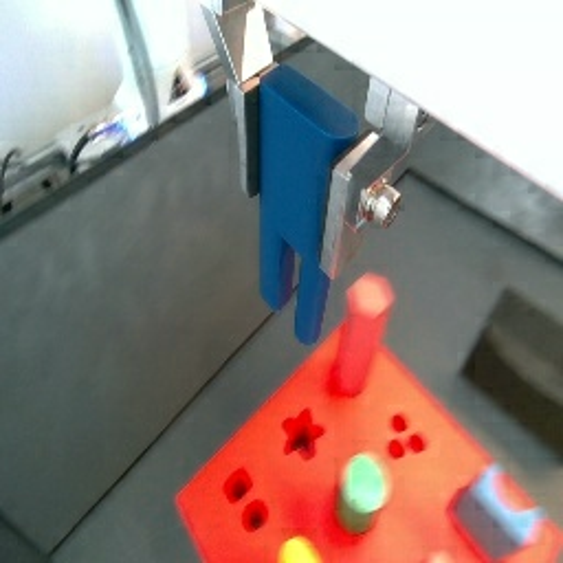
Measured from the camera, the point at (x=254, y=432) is 0.33 metres away.
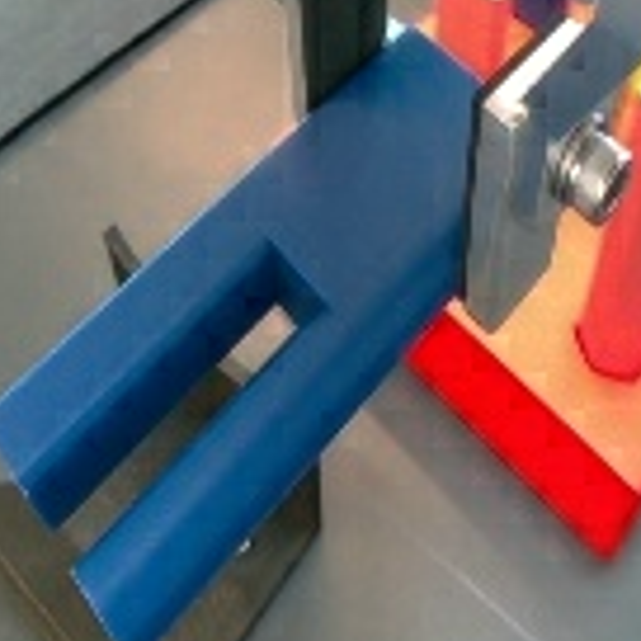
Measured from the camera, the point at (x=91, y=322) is 0.12 metres away.
